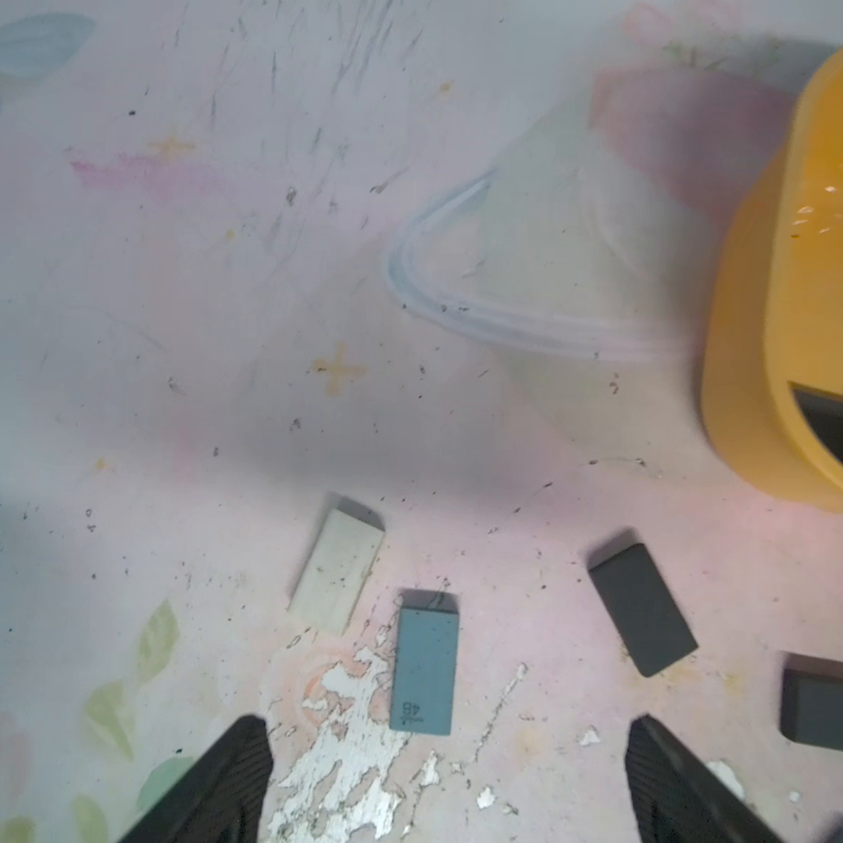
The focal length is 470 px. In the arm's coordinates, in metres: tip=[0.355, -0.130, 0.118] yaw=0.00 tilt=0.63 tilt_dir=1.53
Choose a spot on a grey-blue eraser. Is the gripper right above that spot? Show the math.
Grey-blue eraser: pixel (430, 630)
Where the gripper would land: (446, 614)
Gap right in the picture ~ -0.007 m
Gap up in the picture ~ -0.006 m
Picture right, in the arm's axes = (cos(yaw), sin(yaw)) = (cos(0.00), sin(0.00)) = (1.000, 0.000)
Picture up, in the arm's axes = (-sin(yaw), cos(yaw)) = (0.000, 1.000)
Move = gap right * picture right + gap up * picture up = -0.007 * (1.000, 0.000) + (-0.006) * (0.000, 1.000) = (-0.007, -0.006) m
Target = tip + move = (0.355, -0.130) + (-0.007, -0.006) = (0.348, -0.136) m
Length of the move = sqrt((-0.007)**2 + (-0.006)**2) = 0.009 m
Lined up (within 0.02 m)? 0.009 < 0.02, so yes
